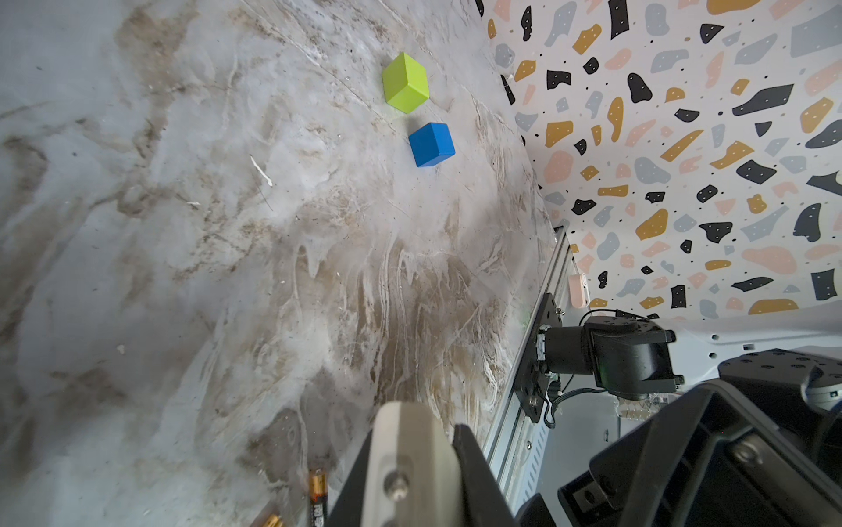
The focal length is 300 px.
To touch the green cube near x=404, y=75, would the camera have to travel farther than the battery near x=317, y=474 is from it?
Yes
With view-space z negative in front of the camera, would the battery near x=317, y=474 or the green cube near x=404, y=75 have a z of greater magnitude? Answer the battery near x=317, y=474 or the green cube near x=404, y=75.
The green cube
